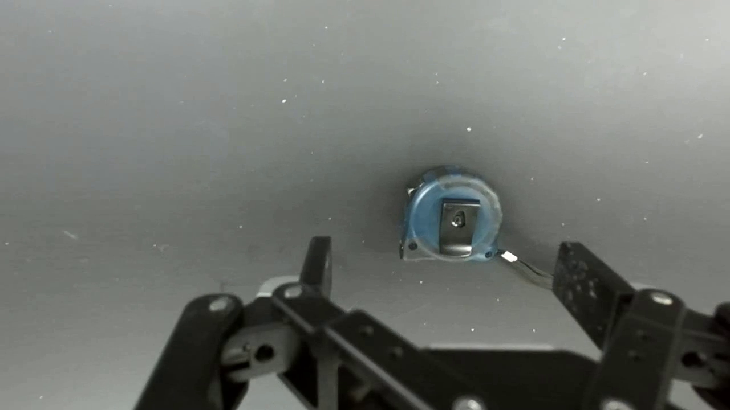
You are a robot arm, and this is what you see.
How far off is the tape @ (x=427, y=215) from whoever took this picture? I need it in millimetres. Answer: 260 mm
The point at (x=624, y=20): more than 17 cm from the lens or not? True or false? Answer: true
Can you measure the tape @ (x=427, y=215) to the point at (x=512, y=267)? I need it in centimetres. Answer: 8.6 cm
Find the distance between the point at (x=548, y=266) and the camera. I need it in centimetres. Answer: 29.8 cm
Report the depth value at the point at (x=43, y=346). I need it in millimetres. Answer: 345 mm
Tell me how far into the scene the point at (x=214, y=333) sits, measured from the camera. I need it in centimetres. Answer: 9.6 cm
